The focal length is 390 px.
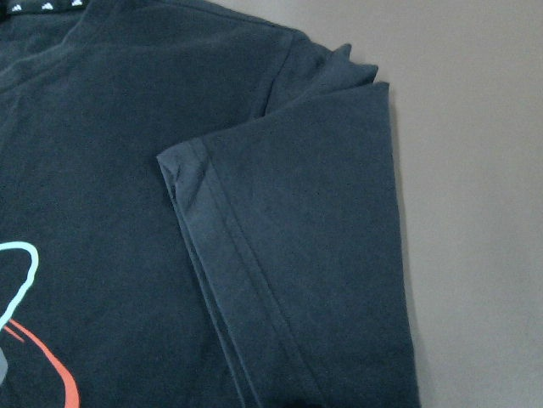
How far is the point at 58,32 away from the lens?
0.894ft

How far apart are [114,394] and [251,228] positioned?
0.10 m

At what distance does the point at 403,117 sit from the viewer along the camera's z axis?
0.25m

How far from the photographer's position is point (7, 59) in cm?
26.6

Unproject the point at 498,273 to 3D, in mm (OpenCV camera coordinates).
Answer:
(119, 37, 206)

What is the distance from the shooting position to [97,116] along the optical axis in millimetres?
245

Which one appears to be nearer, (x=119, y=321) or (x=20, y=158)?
(x=119, y=321)

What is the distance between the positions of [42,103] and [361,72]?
204 mm

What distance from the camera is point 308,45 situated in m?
0.26

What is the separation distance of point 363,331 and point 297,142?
0.11m

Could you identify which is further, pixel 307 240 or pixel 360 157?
pixel 360 157

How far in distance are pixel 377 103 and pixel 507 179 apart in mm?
87

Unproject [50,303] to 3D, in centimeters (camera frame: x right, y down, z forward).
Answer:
(-11.8, 5.3, 20.9)

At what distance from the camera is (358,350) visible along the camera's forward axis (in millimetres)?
188

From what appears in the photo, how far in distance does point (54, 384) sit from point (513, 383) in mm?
221

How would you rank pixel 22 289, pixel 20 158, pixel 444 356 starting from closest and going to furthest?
pixel 444 356 → pixel 22 289 → pixel 20 158

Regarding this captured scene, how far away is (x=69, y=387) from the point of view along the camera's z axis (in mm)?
191

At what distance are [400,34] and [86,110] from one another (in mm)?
218

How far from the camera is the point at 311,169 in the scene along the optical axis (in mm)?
223

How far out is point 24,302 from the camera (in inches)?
8.23

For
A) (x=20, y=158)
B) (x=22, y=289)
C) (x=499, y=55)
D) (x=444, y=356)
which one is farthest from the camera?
(x=499, y=55)

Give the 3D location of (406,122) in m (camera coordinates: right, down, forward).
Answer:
(0.084, -0.050, 0.246)
